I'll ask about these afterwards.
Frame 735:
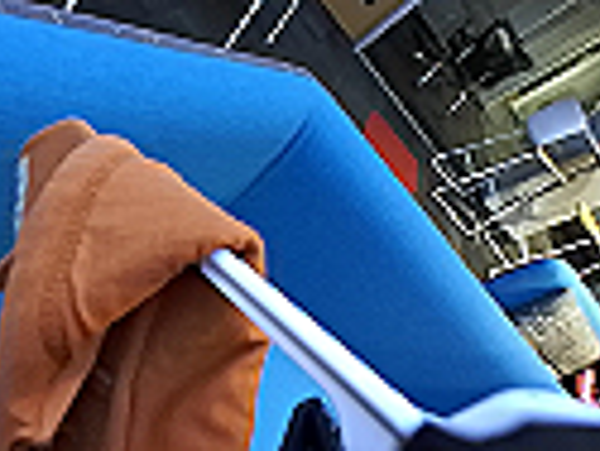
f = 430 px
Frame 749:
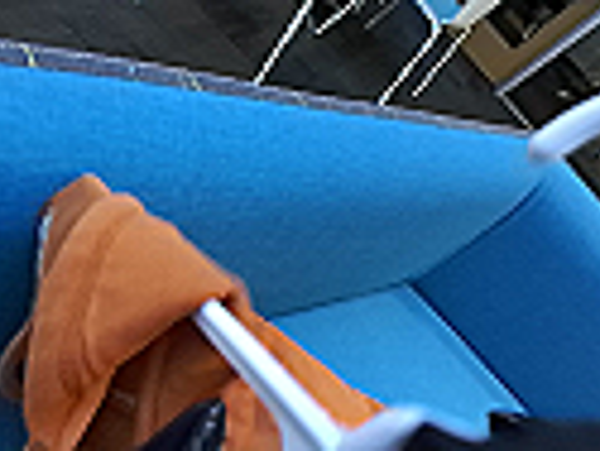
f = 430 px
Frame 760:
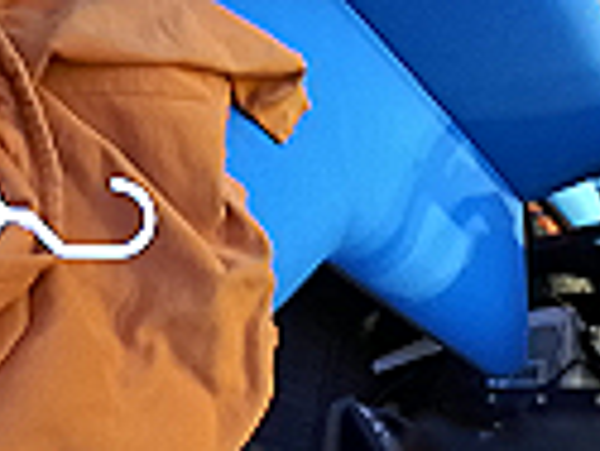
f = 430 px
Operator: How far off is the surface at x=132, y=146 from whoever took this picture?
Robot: 16.3 in
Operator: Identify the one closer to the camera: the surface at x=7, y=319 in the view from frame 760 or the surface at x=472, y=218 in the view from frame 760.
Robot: The surface at x=7, y=319 in the view from frame 760
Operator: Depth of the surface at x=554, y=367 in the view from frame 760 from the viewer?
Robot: 45.7 in
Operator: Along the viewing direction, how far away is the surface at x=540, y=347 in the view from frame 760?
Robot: 47.3 in
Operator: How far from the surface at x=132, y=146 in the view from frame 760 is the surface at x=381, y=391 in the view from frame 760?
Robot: 38.4 in
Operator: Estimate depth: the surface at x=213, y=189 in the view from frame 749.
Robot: 12.7 in
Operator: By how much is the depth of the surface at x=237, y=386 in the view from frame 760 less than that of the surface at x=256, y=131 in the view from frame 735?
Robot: 8.0 in
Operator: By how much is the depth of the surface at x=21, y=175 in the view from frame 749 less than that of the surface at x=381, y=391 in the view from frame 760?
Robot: 36.2 in
